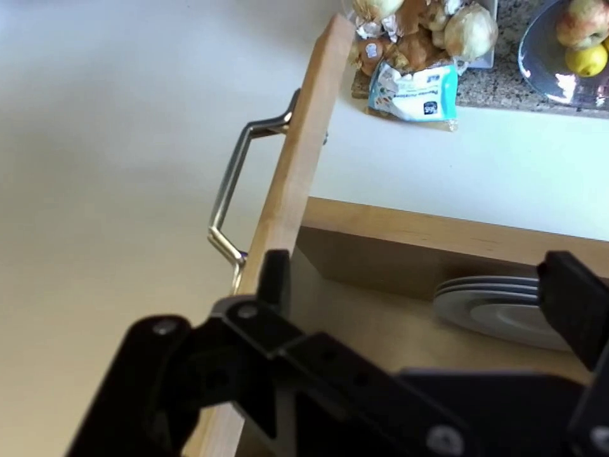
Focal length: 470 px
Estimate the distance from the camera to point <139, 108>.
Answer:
1.160 m
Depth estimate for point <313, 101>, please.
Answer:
0.236 m
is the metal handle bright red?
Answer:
no, it's silver
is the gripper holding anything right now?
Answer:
it doesn't look like it's gripping anything, though one finger is right by the wooden edge.
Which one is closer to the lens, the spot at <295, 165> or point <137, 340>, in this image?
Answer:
point <137, 340>
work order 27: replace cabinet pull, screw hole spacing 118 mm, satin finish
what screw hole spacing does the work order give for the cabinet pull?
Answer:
118 mm
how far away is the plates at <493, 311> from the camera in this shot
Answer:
0.581 m
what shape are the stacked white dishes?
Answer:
round
